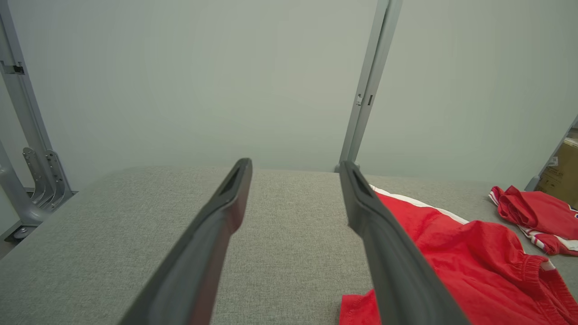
Along the camera's viewing axis, the spot at <268, 288> is 0.228m out.
Seen from the camera, the spot at <379, 83> lies at a depth of 0.628m.
The spot at <268, 288> and the spot at <309, 141> are 0.503m apart.
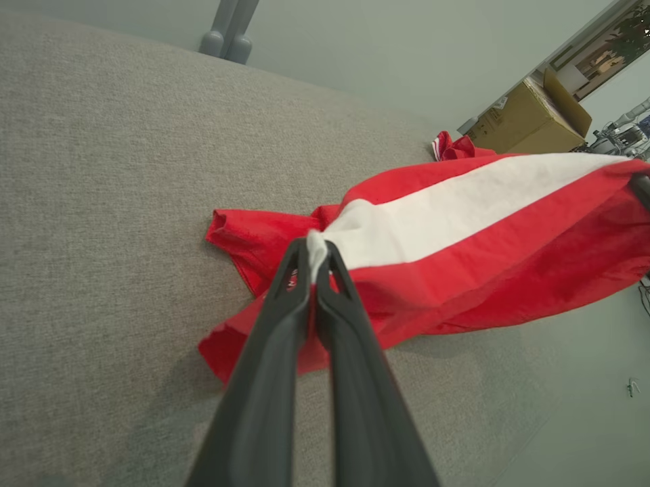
Along the camera's viewing axis, the spot at <38, 381> is 0.129m out.
Seen from the camera, the spot at <182, 341> lies at a depth of 0.171m.
The spot at <81, 275> and the spot at <90, 450> are 0.079m apart.
